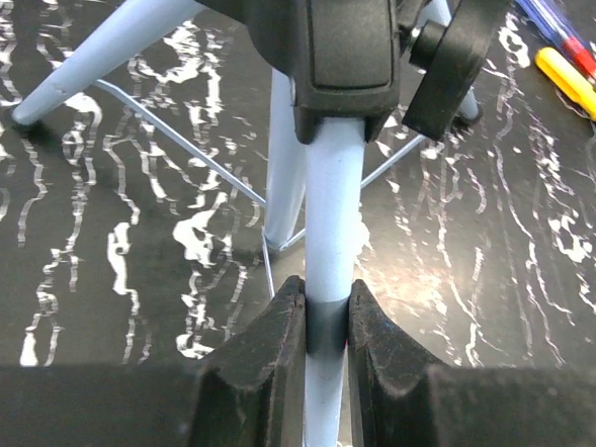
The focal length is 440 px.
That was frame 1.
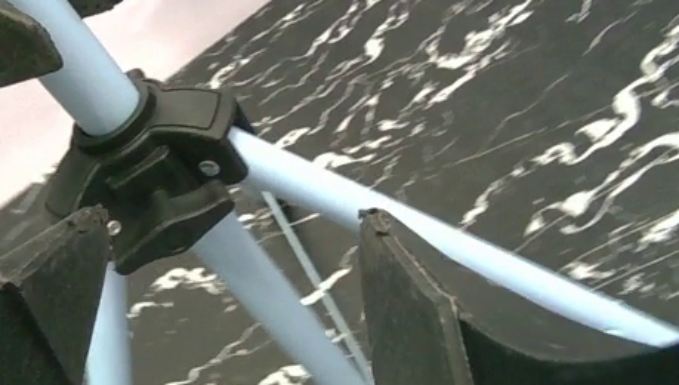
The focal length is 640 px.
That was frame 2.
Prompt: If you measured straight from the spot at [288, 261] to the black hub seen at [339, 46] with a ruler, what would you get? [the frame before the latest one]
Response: 25.8 centimeters.

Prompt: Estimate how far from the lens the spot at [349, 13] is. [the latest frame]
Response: 63.3 centimeters.

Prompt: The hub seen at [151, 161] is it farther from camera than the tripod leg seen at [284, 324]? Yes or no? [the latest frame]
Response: No.

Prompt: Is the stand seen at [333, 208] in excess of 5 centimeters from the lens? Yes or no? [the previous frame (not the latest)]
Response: Yes.

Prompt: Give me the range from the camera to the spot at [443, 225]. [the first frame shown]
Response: 35.1 centimeters.

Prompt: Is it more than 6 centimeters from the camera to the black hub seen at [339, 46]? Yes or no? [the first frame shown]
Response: Yes.

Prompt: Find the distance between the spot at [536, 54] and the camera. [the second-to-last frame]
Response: 40.7 centimeters.

